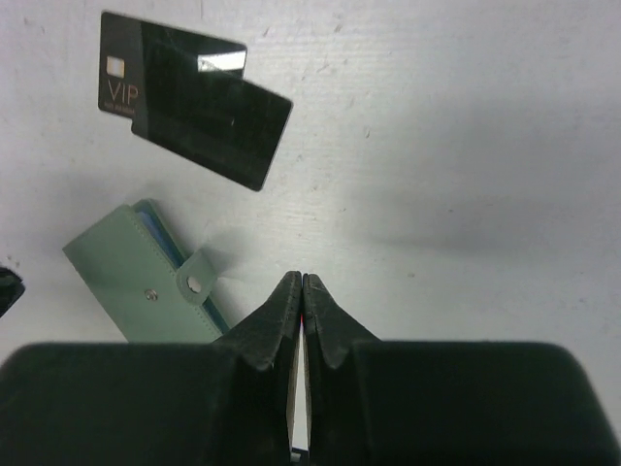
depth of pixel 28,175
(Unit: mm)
About 249 mm.
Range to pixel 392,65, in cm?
About 18 cm.
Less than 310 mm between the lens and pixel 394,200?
Yes.
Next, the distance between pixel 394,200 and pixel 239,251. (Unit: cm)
About 10 cm.
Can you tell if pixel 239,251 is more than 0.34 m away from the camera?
No.
